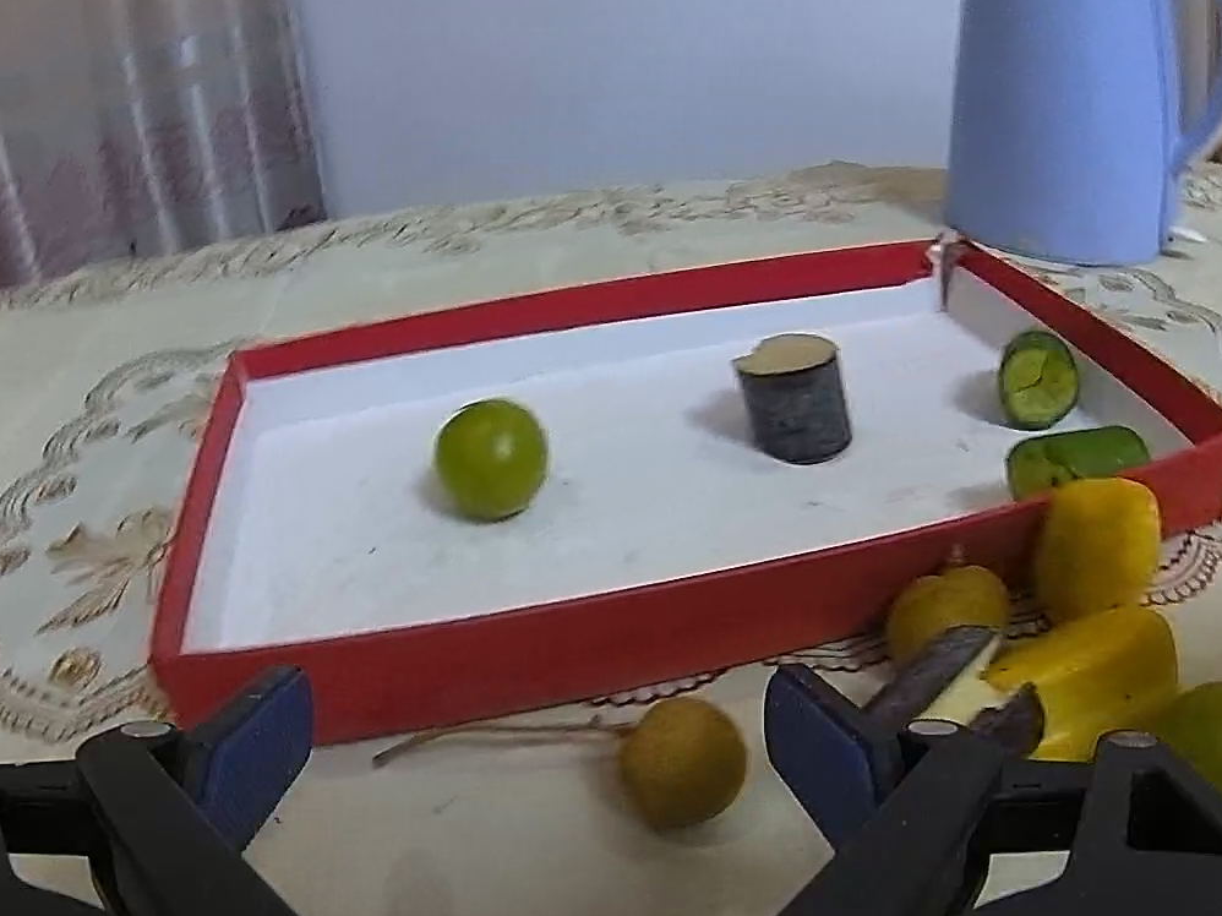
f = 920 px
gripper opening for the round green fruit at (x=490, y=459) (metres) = 0.04
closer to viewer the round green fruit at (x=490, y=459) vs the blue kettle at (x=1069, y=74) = round green fruit
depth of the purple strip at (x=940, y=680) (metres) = 0.16
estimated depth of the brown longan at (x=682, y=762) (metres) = 0.17
